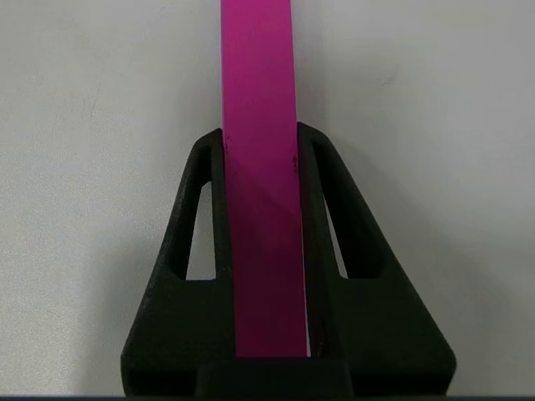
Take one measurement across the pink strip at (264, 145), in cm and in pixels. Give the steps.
Actual size ≈ 1.9 cm
Opposite edges: (224, 147), (297, 144)
Size in pixels = √((297 - 224)² + (147 - 144)²) = 73 px
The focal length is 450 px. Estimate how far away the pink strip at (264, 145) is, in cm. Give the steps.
Depth = focal length · actual size / size in pixels = 450 · 1.9 / 73 = 11.7 cm
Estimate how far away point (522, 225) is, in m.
0.133
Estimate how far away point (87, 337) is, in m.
0.118
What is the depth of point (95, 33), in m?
0.136
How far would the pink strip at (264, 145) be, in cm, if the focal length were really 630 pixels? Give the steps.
Depth = focal length · actual size / size in pixels = 630 · 1.9 / 73 = 16.4 cm
